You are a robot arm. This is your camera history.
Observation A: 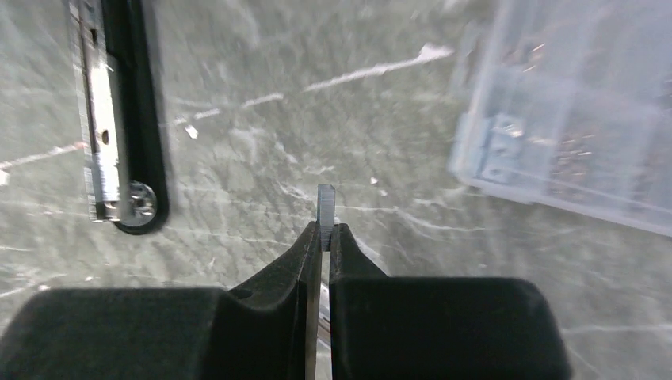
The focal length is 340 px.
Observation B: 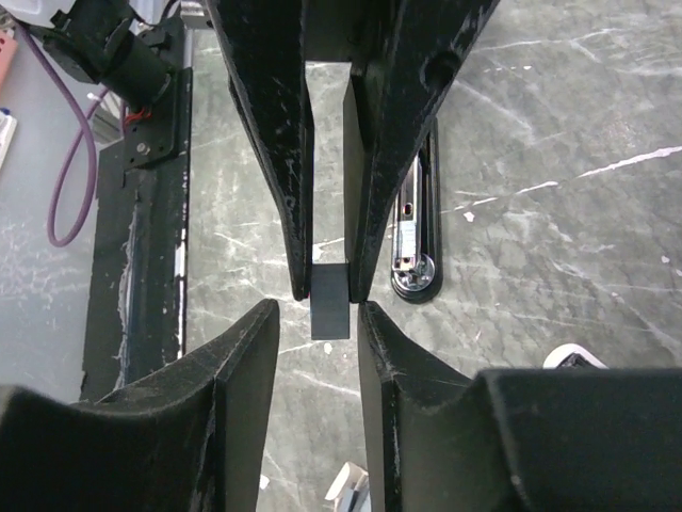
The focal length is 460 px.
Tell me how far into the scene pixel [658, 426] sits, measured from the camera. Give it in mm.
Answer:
32 mm
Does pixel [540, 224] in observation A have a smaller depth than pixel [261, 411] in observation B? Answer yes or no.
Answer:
no
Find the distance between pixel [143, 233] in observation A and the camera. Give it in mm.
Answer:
221 mm
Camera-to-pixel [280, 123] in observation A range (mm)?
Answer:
224 mm
